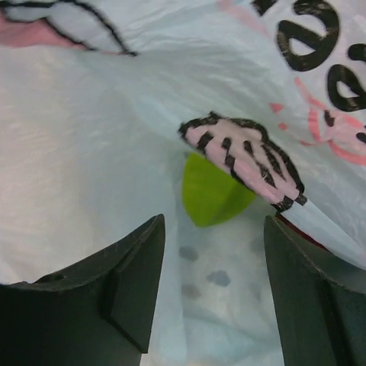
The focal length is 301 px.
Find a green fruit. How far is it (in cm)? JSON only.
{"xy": [208, 194], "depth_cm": 21.1}
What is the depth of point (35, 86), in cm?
24.2
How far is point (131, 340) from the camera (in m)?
0.092
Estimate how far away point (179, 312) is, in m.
0.242
